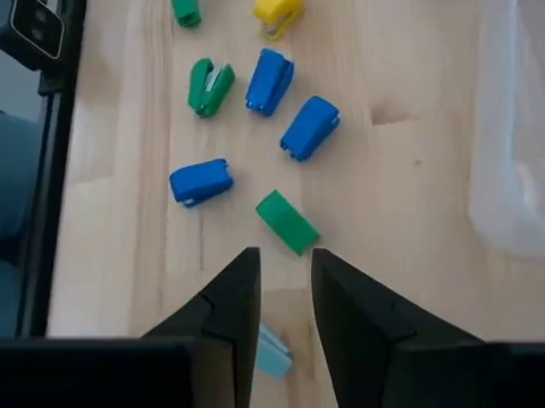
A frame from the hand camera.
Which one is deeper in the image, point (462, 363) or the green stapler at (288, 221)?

green stapler at (288, 221)

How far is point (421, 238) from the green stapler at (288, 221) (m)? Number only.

0.074

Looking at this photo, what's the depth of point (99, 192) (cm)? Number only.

27.1

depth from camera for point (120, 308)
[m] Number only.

0.241

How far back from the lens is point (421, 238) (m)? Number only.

0.208

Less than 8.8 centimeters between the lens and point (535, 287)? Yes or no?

No.

